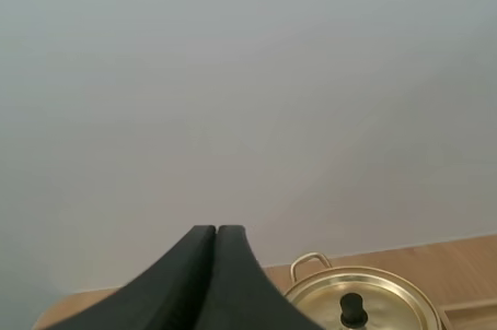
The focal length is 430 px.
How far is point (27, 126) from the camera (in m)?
0.55
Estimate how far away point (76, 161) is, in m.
0.57
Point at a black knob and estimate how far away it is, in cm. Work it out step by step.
Location: (355, 317)
Opposite edges: (352, 293), (354, 328)
Apparent span = sqrt((354 - 352)^2 + (328 - 293)^2) = 35 px
Real span ≈ 3.3 cm
Distance from the camera = focal length * real span / apparent span = 430 * 3.3 / 35 = 40.5 cm
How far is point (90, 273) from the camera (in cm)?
64.3
